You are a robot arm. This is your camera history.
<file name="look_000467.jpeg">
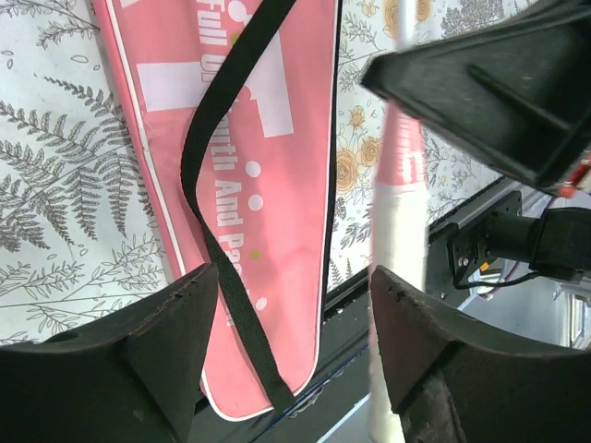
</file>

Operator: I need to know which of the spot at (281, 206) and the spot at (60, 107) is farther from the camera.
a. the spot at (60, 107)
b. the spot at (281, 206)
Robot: b.
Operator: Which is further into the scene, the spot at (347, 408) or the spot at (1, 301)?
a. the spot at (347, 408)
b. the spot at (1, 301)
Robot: a.
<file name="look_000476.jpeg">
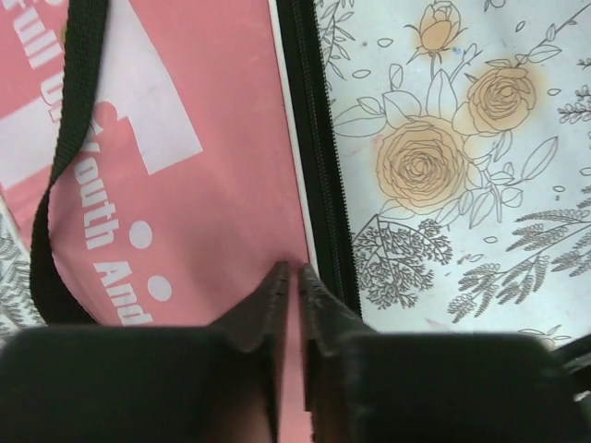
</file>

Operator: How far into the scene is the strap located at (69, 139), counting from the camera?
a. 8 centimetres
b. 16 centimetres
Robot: b.
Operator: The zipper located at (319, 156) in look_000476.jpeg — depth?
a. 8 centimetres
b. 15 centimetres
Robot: b.
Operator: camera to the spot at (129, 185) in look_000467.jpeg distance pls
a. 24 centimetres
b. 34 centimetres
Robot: a.
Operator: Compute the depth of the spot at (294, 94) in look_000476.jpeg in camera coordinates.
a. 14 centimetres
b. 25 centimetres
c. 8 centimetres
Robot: a.
